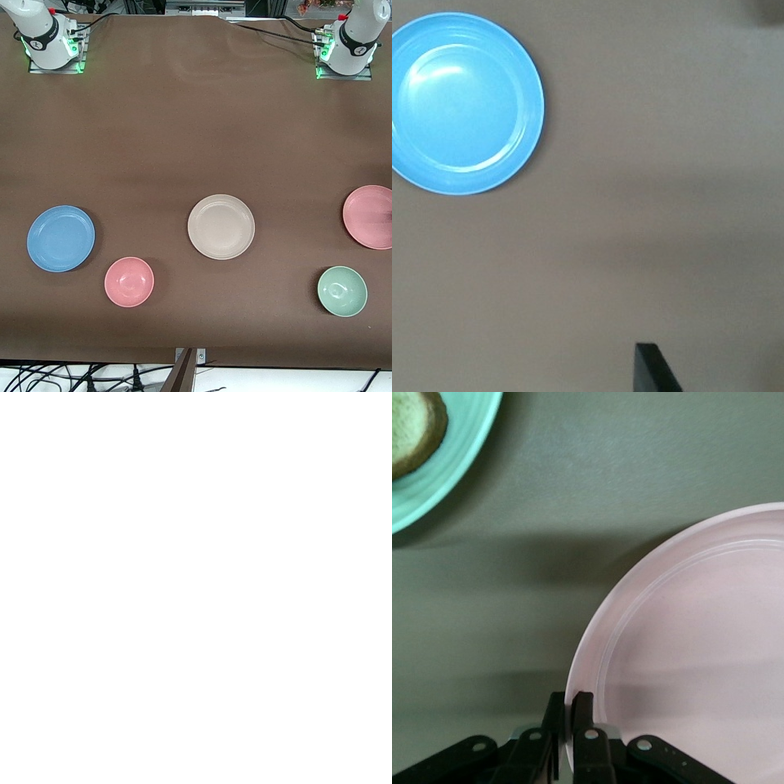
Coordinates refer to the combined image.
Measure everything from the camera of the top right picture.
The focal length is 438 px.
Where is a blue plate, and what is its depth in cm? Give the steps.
Pixel: (454, 102)
Edge pixels: (453, 12), (453, 194)
Apparent span = 194 − 12 = 182 px
Physical span ≈ 20.2 cm
Depth = focal length × physical span ÷ apparent span = 438 × 20.2 ÷ 182 = 48.6 cm
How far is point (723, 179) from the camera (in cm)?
53.1
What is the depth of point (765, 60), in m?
0.500
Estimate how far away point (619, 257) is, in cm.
55.2
